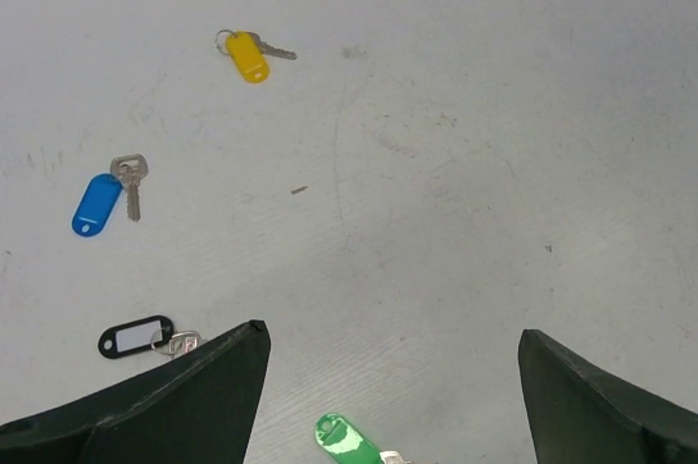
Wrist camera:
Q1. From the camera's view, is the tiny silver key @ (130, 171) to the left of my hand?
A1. Yes.

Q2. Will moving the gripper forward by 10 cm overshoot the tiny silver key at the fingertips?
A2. No.

